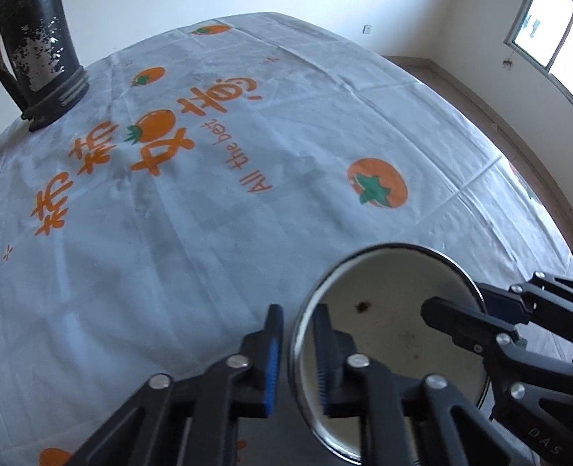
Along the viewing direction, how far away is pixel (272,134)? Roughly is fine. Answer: 0.21 m
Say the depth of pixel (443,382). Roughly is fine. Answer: 0.06 m
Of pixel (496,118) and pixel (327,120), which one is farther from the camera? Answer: pixel (496,118)
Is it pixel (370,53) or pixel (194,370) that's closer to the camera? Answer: pixel (194,370)
